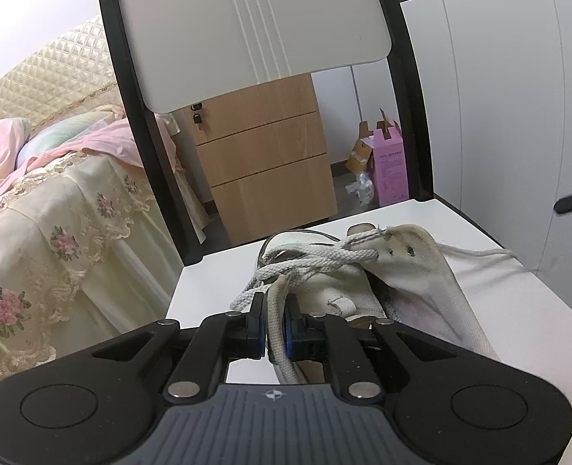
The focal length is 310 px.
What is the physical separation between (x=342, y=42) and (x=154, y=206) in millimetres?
584

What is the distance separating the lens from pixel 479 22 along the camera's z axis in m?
0.466

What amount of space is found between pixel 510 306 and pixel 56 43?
1556 millimetres

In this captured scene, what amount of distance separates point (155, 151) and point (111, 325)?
0.252 m

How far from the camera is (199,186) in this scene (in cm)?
123.4

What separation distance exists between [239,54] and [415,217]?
0.277 meters

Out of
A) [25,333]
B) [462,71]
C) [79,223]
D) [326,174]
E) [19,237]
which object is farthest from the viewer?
[326,174]

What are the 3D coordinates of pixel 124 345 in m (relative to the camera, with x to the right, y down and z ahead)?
(-0.045, 0.032, 0.074)

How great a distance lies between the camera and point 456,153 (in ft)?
2.576

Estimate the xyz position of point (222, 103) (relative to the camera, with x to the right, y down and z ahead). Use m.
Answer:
(-0.187, -0.383, 0.844)

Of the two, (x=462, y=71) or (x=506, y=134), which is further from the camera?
(x=462, y=71)

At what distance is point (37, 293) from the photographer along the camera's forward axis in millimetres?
262

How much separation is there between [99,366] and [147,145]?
12.15 inches

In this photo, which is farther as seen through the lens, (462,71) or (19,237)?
(462,71)

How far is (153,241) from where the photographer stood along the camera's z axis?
0.645 m

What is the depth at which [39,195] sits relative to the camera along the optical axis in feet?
1.137

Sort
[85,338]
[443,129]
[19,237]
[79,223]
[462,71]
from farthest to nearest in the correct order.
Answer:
[443,129] → [462,71] → [79,223] → [85,338] → [19,237]

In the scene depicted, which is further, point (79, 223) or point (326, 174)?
point (326, 174)

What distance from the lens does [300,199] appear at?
3.429 feet

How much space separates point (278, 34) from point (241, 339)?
1.042 feet

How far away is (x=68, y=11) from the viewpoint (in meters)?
0.837

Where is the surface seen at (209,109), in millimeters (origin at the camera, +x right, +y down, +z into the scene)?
(-225, -366, 843)

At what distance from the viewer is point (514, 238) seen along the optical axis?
0.629 m
